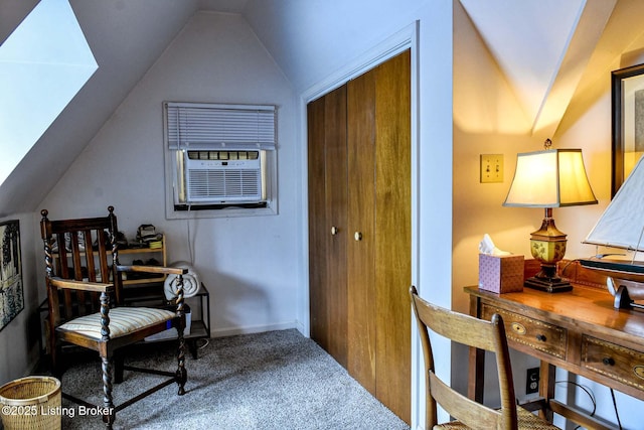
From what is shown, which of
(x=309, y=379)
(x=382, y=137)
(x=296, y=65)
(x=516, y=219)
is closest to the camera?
(x=516, y=219)

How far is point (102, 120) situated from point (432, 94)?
2349 millimetres

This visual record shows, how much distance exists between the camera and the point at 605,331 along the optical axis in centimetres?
124

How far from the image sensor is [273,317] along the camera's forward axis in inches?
149

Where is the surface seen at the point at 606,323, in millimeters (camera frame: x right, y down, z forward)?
(789, 302, 1271)

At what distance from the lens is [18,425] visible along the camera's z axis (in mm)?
1979

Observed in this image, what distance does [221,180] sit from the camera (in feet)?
11.7

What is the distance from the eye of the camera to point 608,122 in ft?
5.92

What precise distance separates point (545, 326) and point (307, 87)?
2.50 metres

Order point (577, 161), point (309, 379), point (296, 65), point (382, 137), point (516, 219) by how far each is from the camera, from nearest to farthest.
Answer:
point (577, 161), point (516, 219), point (382, 137), point (309, 379), point (296, 65)

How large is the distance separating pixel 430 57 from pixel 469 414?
139 cm

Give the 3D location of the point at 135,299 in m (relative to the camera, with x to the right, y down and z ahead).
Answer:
(-1.28, 0.58, 3.15)

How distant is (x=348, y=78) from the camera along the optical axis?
2715 mm

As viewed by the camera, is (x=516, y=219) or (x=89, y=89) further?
(x=89, y=89)

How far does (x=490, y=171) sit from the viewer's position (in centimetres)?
188

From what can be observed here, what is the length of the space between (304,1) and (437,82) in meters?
1.08

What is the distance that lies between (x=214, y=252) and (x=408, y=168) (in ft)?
6.51

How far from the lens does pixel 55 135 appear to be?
8.05 feet

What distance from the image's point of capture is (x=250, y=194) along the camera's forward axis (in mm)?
3662

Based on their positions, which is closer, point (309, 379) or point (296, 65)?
point (309, 379)

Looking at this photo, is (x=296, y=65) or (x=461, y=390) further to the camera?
(x=296, y=65)

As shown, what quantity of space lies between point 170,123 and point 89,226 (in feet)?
3.52

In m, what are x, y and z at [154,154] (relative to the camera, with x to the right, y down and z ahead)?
(-1.26, -0.45, 3.43)
